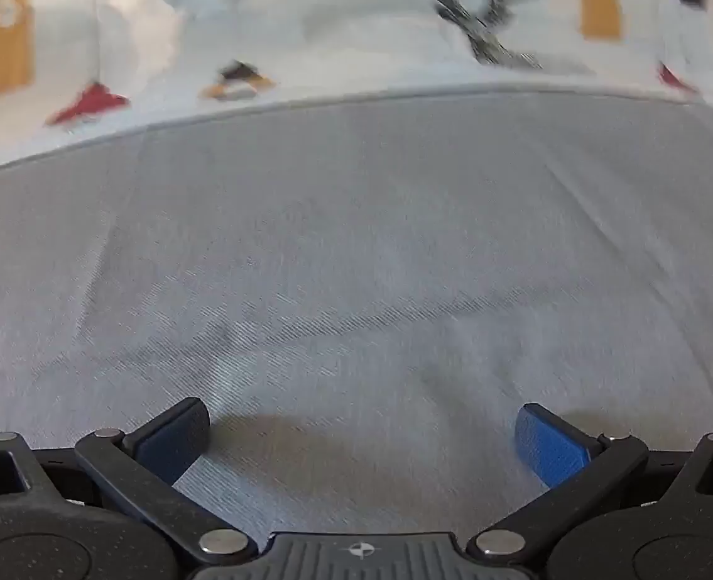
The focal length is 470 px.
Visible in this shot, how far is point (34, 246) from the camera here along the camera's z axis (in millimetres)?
183

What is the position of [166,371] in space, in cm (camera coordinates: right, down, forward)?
(-6.1, 2.6, 14.1)

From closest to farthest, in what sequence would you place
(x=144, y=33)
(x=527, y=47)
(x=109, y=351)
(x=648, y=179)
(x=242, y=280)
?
(x=109, y=351) → (x=242, y=280) → (x=648, y=179) → (x=144, y=33) → (x=527, y=47)

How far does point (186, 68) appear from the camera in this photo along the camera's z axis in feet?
1.022

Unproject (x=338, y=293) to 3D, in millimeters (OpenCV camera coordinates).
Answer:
(-6, 1, 165)

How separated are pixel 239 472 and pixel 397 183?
0.145 m

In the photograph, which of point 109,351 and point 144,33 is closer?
point 109,351

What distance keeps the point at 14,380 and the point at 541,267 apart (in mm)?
204

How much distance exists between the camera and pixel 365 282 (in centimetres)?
16.8

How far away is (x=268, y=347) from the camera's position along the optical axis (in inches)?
5.84

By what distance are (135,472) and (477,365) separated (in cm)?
10.6

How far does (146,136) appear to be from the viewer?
24.9 cm

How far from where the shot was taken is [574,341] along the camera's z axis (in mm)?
150

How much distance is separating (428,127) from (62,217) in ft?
0.658

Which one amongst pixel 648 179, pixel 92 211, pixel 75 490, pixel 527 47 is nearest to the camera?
pixel 75 490

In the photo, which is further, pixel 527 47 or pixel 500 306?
pixel 527 47

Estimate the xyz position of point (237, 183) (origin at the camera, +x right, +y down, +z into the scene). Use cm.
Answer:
(-5.5, -5.0, 21.2)

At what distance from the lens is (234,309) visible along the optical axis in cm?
16.0

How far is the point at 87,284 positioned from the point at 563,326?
0.182 m

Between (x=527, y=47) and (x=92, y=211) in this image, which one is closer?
(x=92, y=211)

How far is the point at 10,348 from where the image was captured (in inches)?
5.68

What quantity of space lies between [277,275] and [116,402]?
73 mm

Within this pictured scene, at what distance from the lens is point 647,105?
308mm
